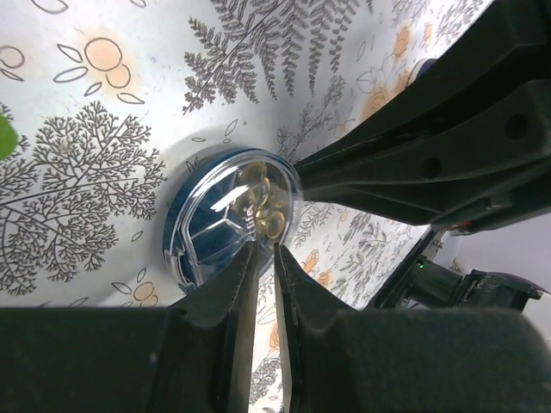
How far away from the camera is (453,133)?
0.396ft

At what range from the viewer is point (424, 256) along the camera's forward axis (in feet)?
1.585

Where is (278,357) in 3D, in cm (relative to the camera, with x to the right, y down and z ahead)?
(0.8, 11.9, 27.1)

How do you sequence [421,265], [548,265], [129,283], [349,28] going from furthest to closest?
[548,265] → [421,265] → [349,28] → [129,283]

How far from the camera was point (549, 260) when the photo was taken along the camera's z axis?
625 millimetres

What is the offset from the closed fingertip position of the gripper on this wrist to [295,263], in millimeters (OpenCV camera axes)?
(11, 1, -33)

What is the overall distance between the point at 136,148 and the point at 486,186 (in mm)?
132

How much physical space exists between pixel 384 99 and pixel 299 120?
10.0 centimetres

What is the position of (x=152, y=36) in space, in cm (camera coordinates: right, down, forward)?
(-3.9, -5.9, 11.3)

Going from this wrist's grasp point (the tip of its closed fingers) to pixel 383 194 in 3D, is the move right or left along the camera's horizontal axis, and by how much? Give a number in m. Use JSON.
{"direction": "right", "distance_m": 0.056}

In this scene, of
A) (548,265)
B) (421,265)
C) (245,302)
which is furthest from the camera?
(548,265)

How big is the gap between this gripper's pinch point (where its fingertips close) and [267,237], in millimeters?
26

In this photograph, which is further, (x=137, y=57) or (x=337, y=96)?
(x=337, y=96)

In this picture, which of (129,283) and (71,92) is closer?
(71,92)

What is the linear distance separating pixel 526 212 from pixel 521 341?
131 mm

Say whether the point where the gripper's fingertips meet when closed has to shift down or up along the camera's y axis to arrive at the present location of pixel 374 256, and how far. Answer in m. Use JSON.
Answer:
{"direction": "down", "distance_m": 0.032}

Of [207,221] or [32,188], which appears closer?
[32,188]

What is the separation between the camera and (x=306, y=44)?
168 millimetres

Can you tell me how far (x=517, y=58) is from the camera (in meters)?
0.107

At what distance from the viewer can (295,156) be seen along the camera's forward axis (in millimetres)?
194

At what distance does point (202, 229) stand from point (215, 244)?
0.011 meters

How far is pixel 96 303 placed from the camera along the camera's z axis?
13.4cm

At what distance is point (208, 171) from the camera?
0.457ft

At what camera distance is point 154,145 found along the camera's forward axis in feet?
0.420

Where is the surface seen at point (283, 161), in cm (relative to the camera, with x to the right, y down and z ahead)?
(0.7, -2.3, 16.1)

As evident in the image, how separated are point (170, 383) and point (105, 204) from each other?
0.329ft

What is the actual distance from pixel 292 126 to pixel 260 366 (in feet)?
0.589
